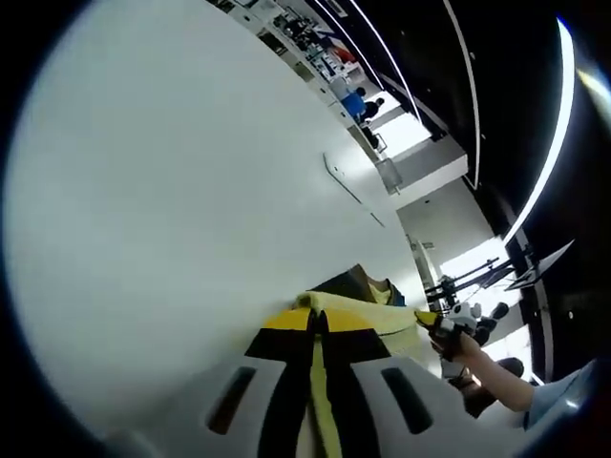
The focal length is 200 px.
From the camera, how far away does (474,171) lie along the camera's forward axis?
11.228 ft

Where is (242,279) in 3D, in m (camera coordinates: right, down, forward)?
(-0.044, 0.033, 0.112)

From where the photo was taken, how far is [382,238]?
459 mm

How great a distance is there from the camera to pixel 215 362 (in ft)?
0.235

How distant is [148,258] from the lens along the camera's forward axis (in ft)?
0.226

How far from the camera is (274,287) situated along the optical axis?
130 mm

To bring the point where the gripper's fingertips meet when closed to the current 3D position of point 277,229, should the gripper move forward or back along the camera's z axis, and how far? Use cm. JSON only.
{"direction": "forward", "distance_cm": 3.7}

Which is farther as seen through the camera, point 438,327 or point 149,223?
point 438,327

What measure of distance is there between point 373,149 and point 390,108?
13.382 feet

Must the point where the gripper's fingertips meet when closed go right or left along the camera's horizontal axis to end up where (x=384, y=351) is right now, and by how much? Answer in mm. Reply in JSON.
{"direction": "right", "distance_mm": 31}

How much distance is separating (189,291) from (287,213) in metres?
0.117

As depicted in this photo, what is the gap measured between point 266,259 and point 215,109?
0.499 feet

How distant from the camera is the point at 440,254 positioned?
401.9 cm

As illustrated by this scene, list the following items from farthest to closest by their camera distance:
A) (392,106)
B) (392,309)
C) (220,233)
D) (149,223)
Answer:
(392,106) > (392,309) > (220,233) > (149,223)

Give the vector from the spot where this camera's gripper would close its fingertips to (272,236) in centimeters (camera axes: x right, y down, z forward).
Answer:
(-3.0, -4.1, 2.9)

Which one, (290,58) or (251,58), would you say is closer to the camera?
(251,58)

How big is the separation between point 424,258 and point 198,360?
2.447 metres

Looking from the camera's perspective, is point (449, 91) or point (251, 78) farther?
point (449, 91)

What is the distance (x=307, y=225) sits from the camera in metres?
0.203

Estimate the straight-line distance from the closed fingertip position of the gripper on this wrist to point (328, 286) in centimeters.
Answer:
5.6

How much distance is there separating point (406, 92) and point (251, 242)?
20.319 feet

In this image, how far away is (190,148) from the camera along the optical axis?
0.116 m

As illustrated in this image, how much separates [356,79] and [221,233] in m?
5.551

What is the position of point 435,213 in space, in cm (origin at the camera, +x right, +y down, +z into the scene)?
(297.0, -26.1, 433.2)

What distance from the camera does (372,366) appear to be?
0.057 metres

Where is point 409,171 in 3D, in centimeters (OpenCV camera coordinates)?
(203.5, -114.3, 394.0)

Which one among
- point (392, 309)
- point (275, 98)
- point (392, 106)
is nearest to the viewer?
point (392, 309)
